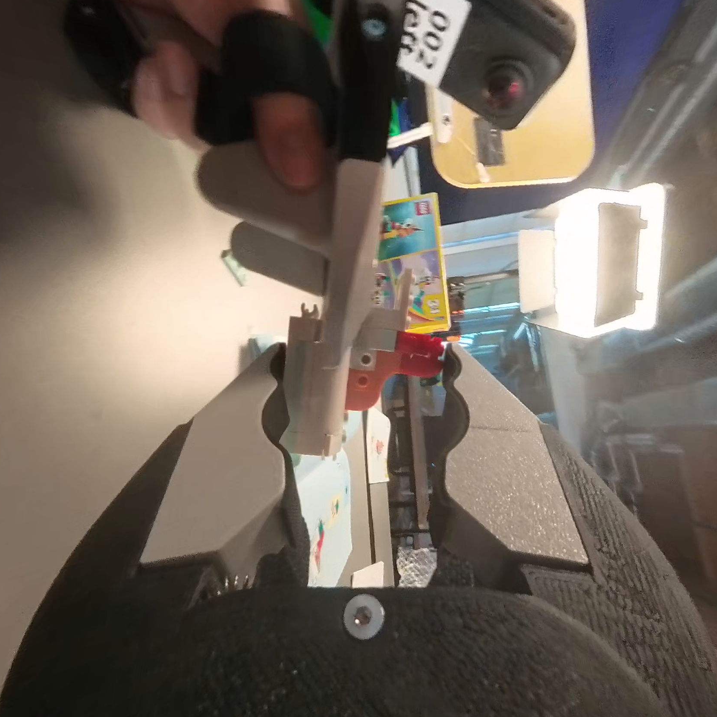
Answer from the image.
[request] Taking the spot at (680, 693) as the reference, how far behind it is the spot at (202, 314) in depth (mm)?
[reply] roughly 153mm
[request] Work out how far the spot at (591, 506) is from the camera's viewpoint. I need it in mm.
[reply] roughly 67mm
[request] For this image, determine the depth of the spot at (470, 159). I need it in mm.
[reply] roughly 506mm
